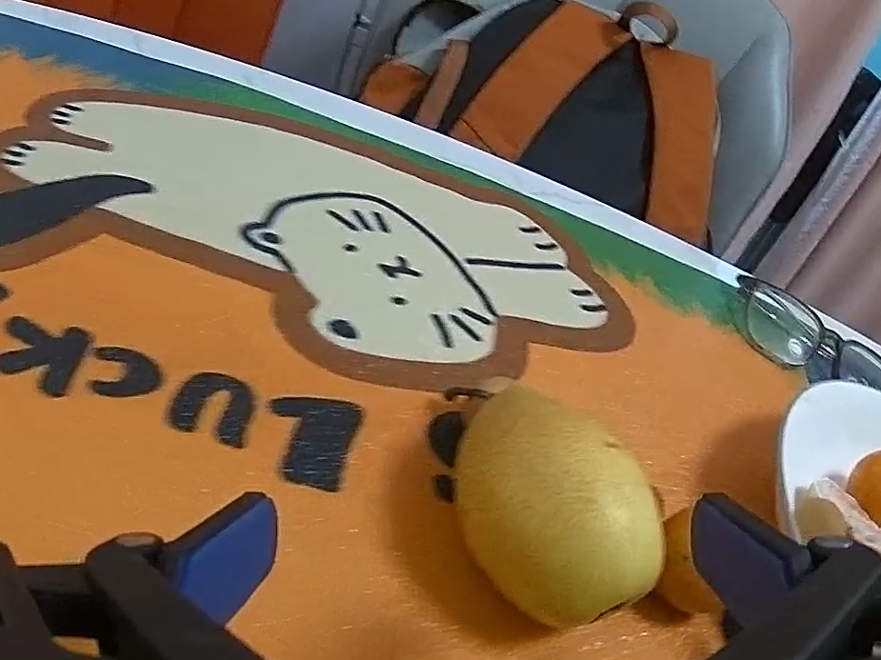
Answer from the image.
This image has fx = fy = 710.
Q: Can you tell me whether the white plate or the large smooth yellow pear at x=553, y=504 is closer to the camera?
A: It's the large smooth yellow pear.
Q: Grasp planning: width of the large smooth yellow pear at x=553, y=504? In mm, please. No need to be exact.
A: Looks like 55mm.
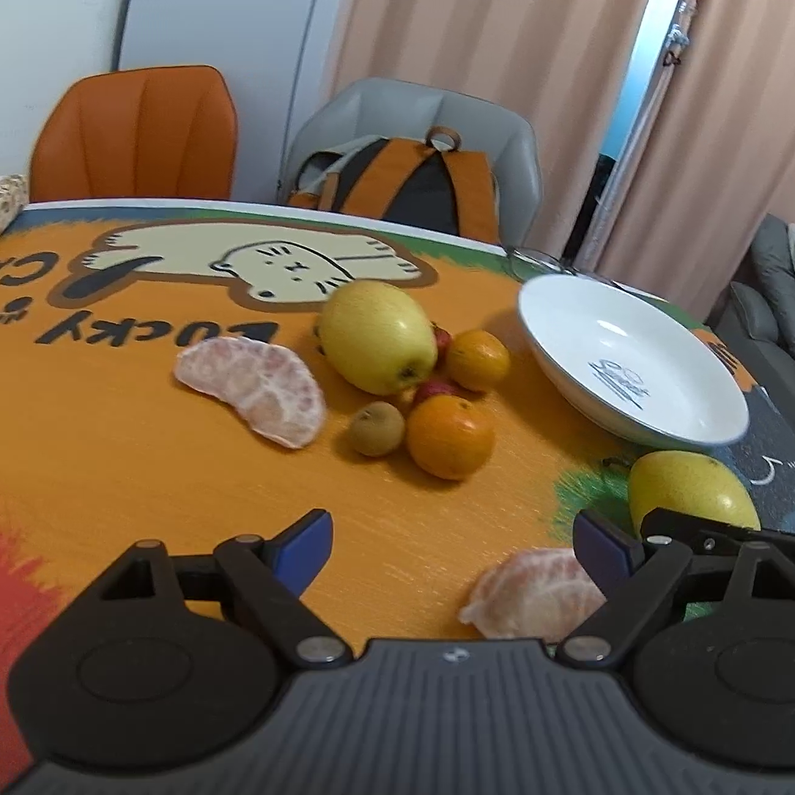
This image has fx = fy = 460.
Q: Can you tell me whether the white plate or the small brown round fruit at x=375, y=432 is closer to the camera?
A: It's the small brown round fruit.
Q: Grasp planning: width of the small brown round fruit at x=375, y=432? In mm, please. No need to be exact.
A: Looks like 29mm.
